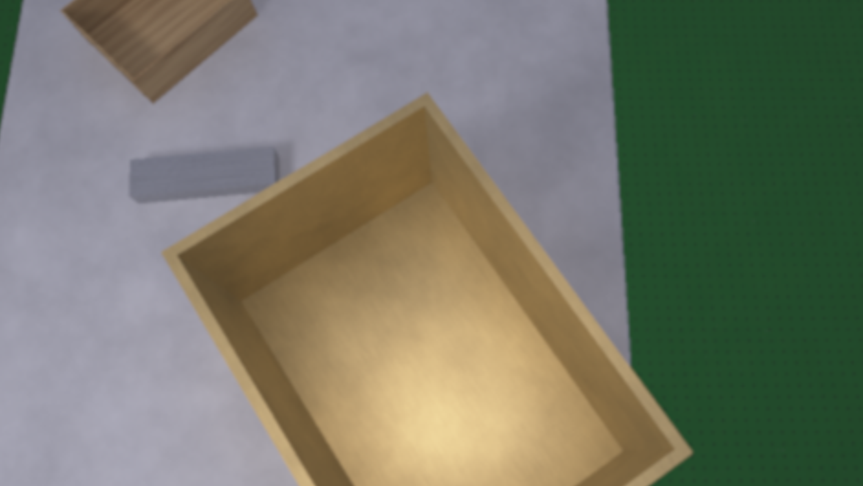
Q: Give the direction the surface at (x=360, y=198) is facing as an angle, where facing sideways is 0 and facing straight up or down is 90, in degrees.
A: 0 degrees
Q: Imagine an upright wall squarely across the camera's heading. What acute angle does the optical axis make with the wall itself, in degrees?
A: 18 degrees
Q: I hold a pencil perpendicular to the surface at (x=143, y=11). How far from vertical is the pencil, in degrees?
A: 0 degrees
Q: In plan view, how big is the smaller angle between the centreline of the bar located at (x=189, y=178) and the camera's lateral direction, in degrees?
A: 5 degrees
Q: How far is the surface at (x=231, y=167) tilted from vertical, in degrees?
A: 90 degrees
